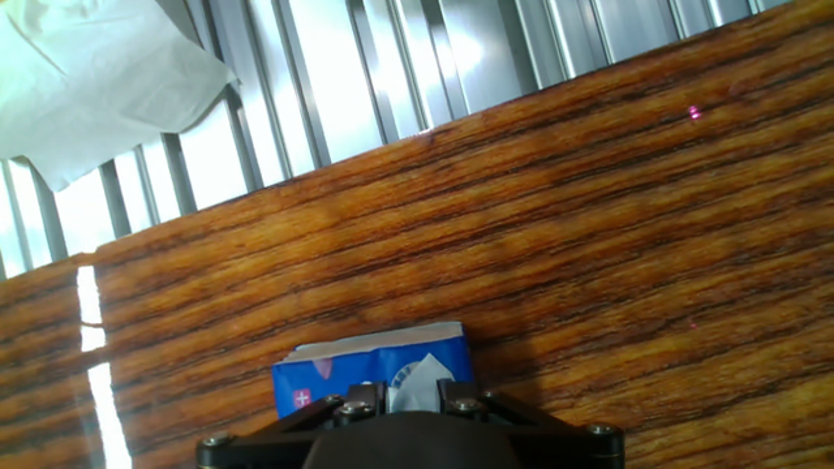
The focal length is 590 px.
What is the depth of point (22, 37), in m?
0.275
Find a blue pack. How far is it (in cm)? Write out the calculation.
Position in the image: (378, 357)
Edge pixels: (274, 384), (467, 348)
Apparent span = sqrt((467 - 274)**2 + (384 - 348)**2) = 196 px
True span ~ 9.2 cm
Distance from the camera = focal length * true span / apparent span = 590 * 9.2 / 196 = 27.7 cm
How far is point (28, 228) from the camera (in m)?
0.337
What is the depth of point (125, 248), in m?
0.331
